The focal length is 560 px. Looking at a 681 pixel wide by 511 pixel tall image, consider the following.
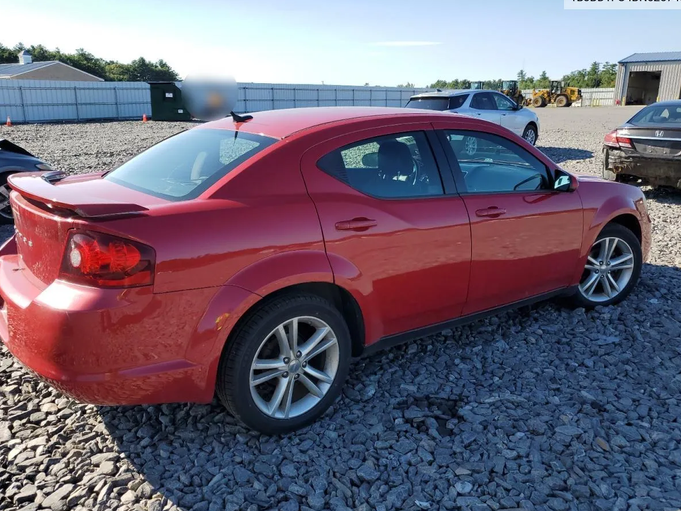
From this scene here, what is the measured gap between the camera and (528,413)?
323 centimetres

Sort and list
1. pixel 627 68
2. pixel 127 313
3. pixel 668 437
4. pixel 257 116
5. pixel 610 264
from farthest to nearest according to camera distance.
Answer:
pixel 627 68 > pixel 610 264 > pixel 257 116 > pixel 668 437 > pixel 127 313

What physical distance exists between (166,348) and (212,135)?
145 centimetres

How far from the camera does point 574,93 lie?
5102 cm

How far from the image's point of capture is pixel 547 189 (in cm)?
409

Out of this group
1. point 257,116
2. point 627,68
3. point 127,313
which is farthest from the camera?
point 627,68

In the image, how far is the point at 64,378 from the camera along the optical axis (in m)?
2.46

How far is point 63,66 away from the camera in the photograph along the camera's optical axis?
49.3 meters

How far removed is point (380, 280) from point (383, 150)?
81 cm

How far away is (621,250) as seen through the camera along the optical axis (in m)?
4.81

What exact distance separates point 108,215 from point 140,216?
0.13 metres

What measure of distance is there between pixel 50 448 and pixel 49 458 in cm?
9

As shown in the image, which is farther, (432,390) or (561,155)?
(561,155)

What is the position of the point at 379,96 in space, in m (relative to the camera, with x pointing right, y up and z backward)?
(2.70, 10.98, -38.89)

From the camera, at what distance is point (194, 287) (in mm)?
2555

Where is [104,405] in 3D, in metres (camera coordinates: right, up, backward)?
(-1.11, -0.71, -2.63)

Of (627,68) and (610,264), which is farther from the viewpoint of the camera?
(627,68)

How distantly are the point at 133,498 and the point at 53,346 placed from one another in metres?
0.77

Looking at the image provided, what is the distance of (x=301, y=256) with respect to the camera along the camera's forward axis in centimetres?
283

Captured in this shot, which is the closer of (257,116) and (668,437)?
(668,437)

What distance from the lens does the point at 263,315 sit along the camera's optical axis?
2760mm

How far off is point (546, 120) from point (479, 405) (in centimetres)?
2944

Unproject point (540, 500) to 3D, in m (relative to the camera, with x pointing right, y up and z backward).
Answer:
(0.90, -1.11, -2.55)
